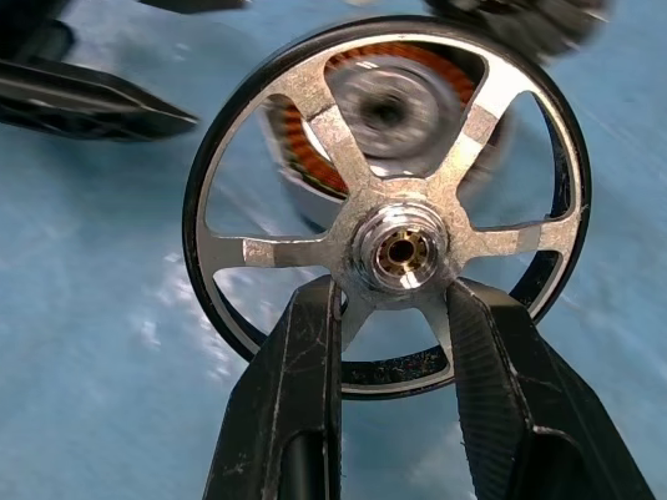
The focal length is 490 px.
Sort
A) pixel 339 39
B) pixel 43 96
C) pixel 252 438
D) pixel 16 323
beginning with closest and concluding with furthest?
1. pixel 252 438
2. pixel 339 39
3. pixel 43 96
4. pixel 16 323

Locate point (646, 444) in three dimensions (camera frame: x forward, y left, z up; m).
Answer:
(0.156, -0.099, -0.062)

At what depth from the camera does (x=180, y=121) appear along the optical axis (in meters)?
0.177

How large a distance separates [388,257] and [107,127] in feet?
0.423

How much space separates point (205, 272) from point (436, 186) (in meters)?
0.050

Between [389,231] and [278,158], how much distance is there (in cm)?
8.8

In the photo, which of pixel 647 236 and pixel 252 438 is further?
pixel 647 236

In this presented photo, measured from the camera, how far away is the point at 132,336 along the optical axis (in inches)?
7.23

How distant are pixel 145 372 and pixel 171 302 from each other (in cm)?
2.7

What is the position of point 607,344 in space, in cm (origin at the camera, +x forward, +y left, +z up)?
(17.1, -9.6, -3.3)

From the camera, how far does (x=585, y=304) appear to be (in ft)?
0.585

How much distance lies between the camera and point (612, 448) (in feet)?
0.198

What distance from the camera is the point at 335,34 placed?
0.086 meters

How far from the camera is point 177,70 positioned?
0.226 meters

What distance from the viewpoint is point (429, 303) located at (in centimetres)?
9.8

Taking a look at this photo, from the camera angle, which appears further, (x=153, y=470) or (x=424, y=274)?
(x=153, y=470)

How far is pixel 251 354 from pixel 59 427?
10.5 cm

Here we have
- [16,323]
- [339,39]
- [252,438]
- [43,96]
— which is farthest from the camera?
[16,323]

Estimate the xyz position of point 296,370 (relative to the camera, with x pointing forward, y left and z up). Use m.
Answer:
(0.069, 0.005, -0.017)

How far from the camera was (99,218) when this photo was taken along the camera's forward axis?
0.669 feet

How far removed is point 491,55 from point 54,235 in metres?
0.186

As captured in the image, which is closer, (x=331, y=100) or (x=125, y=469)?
(x=331, y=100)

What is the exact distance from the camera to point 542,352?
0.072 meters
